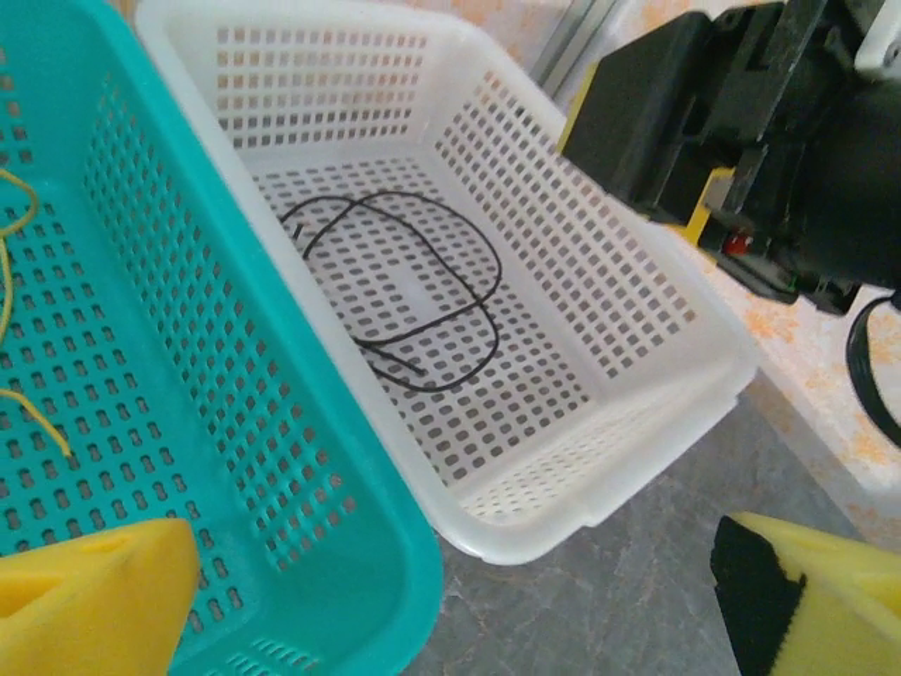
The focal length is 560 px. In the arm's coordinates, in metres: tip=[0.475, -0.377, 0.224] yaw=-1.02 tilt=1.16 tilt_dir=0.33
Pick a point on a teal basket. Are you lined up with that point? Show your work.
Teal basket: at (164, 345)
Going straight down, the gripper lands at: (281, 657)
Error right in the image ≈ -0.078 m
Error up in the image ≈ 0.142 m
Image right, in the arm's axes = (cos(yaw), sin(yaw)) = (cos(-1.02), sin(-1.02)) = (0.523, -0.852)
Image up, in the arm's axes = (-sin(yaw), cos(yaw)) = (0.852, 0.523)
Move = error right × image right + error up × image up = -0.078 × (0.523, -0.852) + 0.142 × (0.852, 0.523) = (0.080, 0.141) m
New position = tip + move = (0.475, -0.377) + (0.080, 0.141) = (0.555, -0.236) m
Distance to move = √(0.080² + 0.141²) = 0.162 m
Lined up (within 0.02 m)? 0.162 ≥ 0.02, so no
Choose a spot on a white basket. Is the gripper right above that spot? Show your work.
White basket: at (355, 99)
Going straight down, the gripper lands at: (281, 657)
Error right in the image ≈ -0.011 m (measured in the arm's xy plane; from this camera angle, the point appears right of the landing spot)
Error up in the image ≈ 0.370 m
Image right, in the arm's axes = (cos(yaw), sin(yaw)) = (cos(-1.02), sin(-1.02)) = (0.523, -0.852)
Image up, in the arm's axes = (-sin(yaw), cos(yaw)) = (0.852, 0.523)
Move = error right × image right + error up × image up = -0.011 × (0.523, -0.852) + 0.370 × (0.852, 0.523) = (0.309, 0.203) m
New position = tip + move = (0.475, -0.377) + (0.309, 0.203) = (0.784, -0.174) m
Distance to move = √(0.309² + 0.203²) = 0.370 m
Lined up (within 0.02 m)? 0.370 ≥ 0.02, so no
